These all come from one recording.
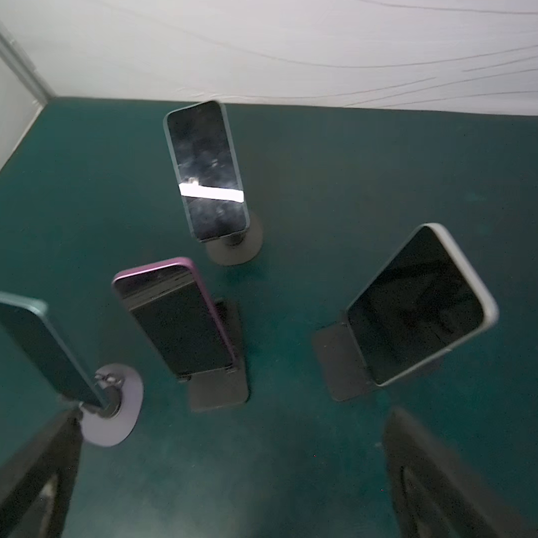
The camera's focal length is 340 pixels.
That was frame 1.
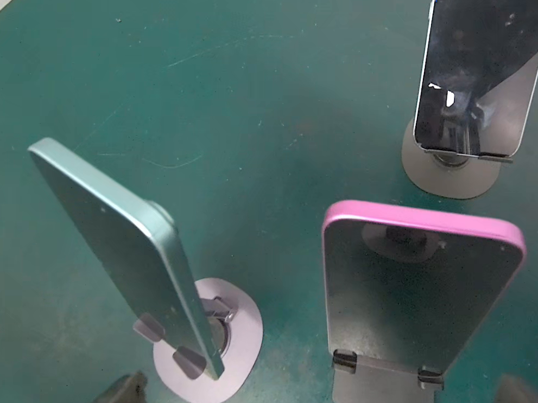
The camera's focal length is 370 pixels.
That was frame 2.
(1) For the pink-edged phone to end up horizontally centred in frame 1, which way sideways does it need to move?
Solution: Right
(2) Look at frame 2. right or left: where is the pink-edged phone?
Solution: Right
